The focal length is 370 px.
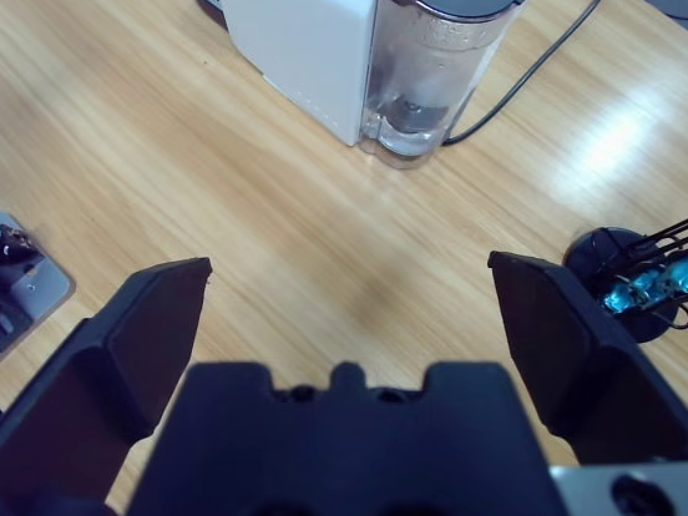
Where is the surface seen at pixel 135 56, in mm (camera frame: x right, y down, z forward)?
(-221, -213, 404)

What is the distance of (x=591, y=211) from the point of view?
1.213 ft

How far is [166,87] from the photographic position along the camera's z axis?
1.293 feet

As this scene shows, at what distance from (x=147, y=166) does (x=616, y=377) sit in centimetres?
39.7

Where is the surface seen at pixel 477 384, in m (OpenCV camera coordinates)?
(0.021, 0.020, 0.058)

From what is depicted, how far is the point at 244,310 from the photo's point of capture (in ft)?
1.069

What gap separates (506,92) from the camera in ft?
1.343

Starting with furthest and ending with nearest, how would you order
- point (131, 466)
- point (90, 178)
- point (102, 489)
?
point (90, 178) > point (131, 466) > point (102, 489)

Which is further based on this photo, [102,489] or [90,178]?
[90,178]

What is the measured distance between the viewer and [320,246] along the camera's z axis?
348 millimetres

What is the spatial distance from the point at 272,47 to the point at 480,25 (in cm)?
20.0

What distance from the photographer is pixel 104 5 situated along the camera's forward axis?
16.71 inches

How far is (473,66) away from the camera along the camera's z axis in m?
0.264

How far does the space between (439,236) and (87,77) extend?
0.396 metres

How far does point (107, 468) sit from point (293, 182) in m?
0.311

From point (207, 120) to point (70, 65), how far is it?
0.164m

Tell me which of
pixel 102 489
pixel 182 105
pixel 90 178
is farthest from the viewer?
pixel 182 105

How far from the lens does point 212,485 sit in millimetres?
45

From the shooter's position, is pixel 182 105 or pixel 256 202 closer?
pixel 256 202

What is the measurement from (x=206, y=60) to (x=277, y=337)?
0.305 m

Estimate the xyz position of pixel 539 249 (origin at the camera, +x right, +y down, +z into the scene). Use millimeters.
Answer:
(188, -8, 355)

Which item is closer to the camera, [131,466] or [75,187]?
[131,466]

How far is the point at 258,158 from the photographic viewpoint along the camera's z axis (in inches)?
14.69
